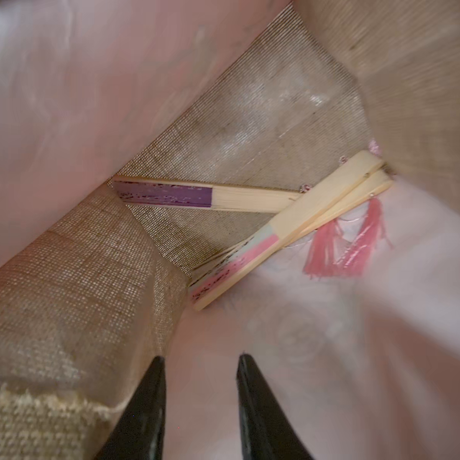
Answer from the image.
<question>What is the depth gap between the gripper fingertips and the purple fan at (x=182, y=197), along the approach direction only? (in mm)</question>
<answer>About 188 mm.</answer>
<question>Say whether the purple fan at (x=182, y=197) is left of the gripper.</question>
<answer>Yes.</answer>
